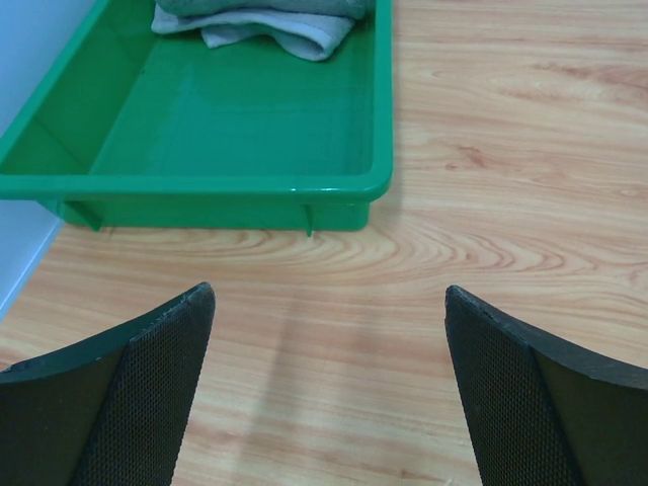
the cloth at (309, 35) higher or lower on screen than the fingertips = Higher.
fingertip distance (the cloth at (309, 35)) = 27 cm.
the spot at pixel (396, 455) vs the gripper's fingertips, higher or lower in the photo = Lower.
